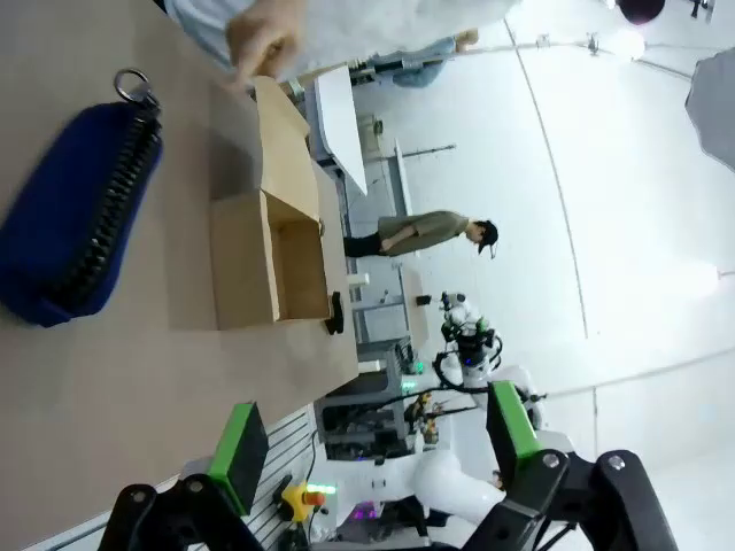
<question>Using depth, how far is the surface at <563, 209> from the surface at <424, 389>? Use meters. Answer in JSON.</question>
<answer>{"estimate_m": 2.87}</answer>
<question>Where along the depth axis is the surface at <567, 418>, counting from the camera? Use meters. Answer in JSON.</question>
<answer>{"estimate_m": 4.11}</answer>
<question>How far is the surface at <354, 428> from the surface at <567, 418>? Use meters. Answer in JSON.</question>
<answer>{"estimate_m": 2.72}</answer>
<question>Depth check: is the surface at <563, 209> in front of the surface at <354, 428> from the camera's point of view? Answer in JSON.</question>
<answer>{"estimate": false}</answer>
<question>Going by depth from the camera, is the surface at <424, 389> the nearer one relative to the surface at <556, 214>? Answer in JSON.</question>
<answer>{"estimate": true}</answer>
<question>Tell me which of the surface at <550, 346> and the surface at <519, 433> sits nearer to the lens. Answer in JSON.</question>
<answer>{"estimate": "surface at <519, 433>"}</answer>
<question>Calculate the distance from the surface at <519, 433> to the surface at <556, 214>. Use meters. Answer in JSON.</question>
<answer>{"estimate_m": 4.70}</answer>
